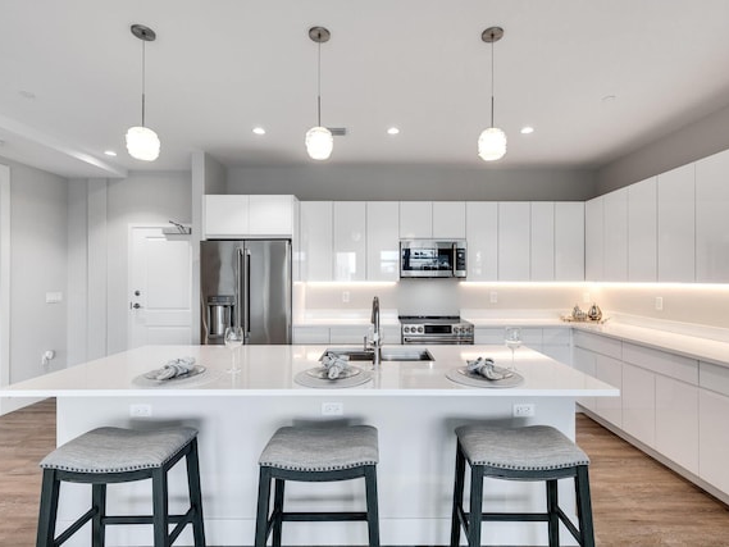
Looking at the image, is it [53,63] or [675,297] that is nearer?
[53,63]

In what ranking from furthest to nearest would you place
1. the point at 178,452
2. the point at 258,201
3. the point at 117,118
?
the point at 258,201, the point at 117,118, the point at 178,452

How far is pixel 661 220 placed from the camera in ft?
10.1

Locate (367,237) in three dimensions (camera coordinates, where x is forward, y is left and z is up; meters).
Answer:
(4.29, -0.03, 0.41)

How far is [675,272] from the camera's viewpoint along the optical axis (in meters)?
2.93

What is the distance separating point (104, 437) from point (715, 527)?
126 inches

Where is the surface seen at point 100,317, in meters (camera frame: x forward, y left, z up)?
(4.76, 3.24, -0.54)

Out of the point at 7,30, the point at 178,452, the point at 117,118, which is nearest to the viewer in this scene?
the point at 178,452

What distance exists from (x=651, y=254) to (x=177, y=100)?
13.2 feet

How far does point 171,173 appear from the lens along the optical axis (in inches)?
187

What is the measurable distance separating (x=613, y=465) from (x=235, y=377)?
2798 mm

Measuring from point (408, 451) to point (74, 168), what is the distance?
4.75 metres

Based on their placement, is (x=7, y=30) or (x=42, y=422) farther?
(x=42, y=422)

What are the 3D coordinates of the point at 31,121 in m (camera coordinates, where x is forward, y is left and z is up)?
(3.28, 2.81, 1.29)

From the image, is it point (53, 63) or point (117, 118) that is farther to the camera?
point (117, 118)

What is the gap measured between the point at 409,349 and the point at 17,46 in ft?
9.53

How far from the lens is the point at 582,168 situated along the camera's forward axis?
4.53 metres

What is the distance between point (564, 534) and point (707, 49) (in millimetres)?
2805

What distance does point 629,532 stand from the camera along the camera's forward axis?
2.06m

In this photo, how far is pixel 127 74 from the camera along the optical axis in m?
2.49

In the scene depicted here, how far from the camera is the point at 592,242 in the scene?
409cm

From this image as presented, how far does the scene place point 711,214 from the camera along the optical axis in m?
2.59

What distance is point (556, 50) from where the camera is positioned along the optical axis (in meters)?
2.15
